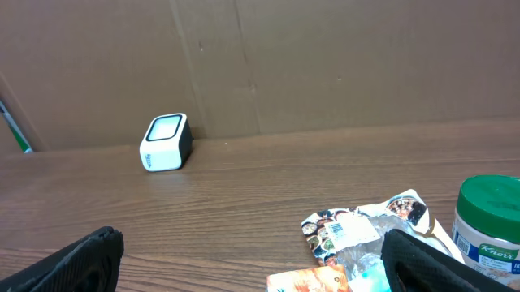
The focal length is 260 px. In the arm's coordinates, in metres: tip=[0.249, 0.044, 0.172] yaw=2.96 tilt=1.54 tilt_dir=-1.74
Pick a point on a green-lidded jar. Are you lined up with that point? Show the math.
Green-lidded jar: at (486, 224)
Spot straight below the gripper: below the image
Gap right in the image ≈ 0.174 m
Gap up in the image ≈ 0.100 m
Image right, in the arm's axes = (cos(yaw), sin(yaw)) = (cos(2.96), sin(2.96)) = (-0.984, 0.181)
Image up, in the arm's axes = (-sin(yaw), cos(yaw)) = (-0.181, -0.984)
Move = gap right · image right + gap up · image up = 0.174 · (-0.984, 0.181) + 0.100 · (-0.181, -0.984) = (-0.189, -0.067) m
Goal = tip + move = (0.249, 0.044) + (-0.189, -0.067) = (0.060, -0.023) m
Distance to move = √((-0.189)² + (-0.067)²) = 0.201 m
Lined up (within 0.02 m)? 0.201 ≥ 0.02, so no
